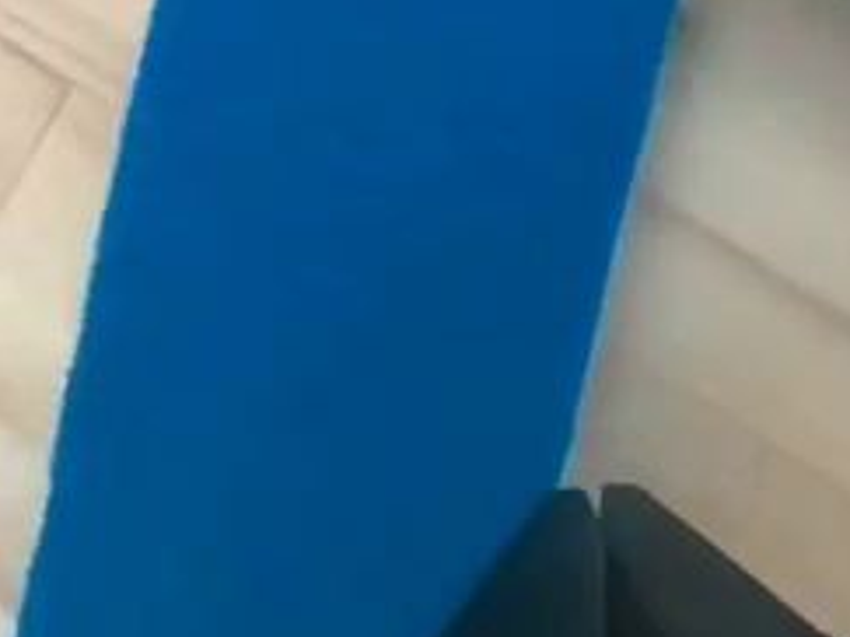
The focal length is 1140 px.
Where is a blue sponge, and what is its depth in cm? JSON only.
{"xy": [400, 71], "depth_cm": 13.4}
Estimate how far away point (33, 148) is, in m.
0.161
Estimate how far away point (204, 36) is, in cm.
14.1
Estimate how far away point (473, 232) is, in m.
0.133
